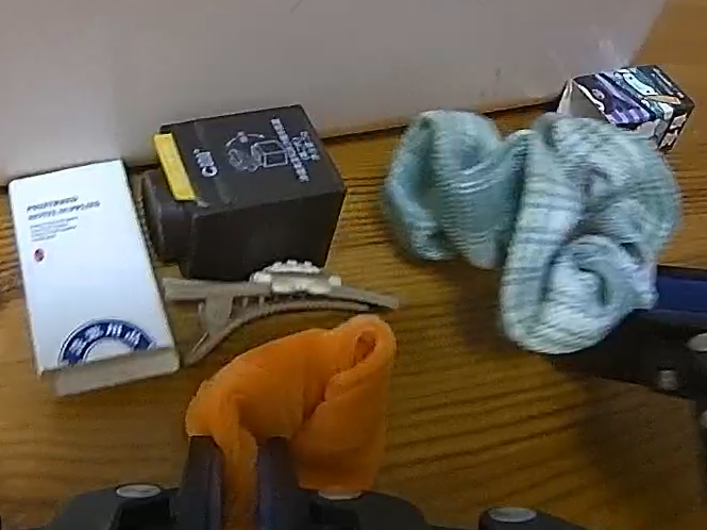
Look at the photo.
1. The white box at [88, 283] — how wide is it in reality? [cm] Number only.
3.1
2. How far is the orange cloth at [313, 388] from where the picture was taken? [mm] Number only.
153
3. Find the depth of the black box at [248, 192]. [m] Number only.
0.185
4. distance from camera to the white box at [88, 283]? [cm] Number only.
18.4
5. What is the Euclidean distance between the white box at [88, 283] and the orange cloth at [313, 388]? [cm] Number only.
6.1
